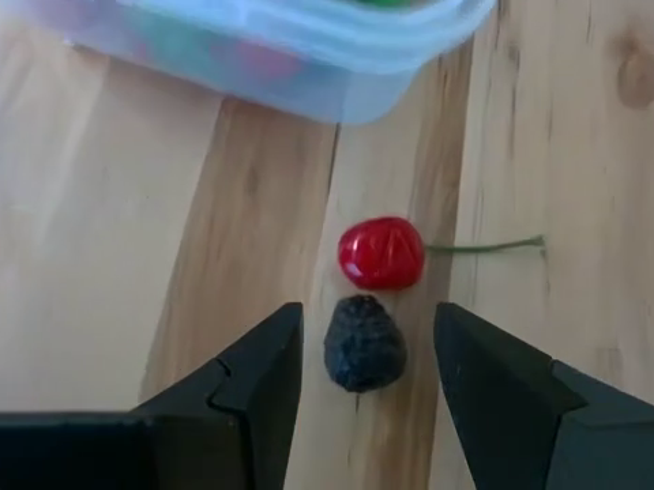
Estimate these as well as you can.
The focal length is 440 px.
1. How far away does the red cherry at (x=382, y=255) sit from the point where this was shot? Answer in cm.
12.6 cm
2. Which is the more faraway one, the spot at (x=541, y=120) or the dark berry at (x=364, y=342)?
The spot at (x=541, y=120)
3. How far does the camera sit from the spot at (x=294, y=347)? Answer in cm.
9.0 cm
4. I'd like the distance from the camera to the spot at (x=132, y=158). Answer in cm.
15.3 cm
5. Using depth, how far is the red cherry at (x=382, y=255) from the spot at (x=581, y=109)? Answer in cm.
10.6 cm
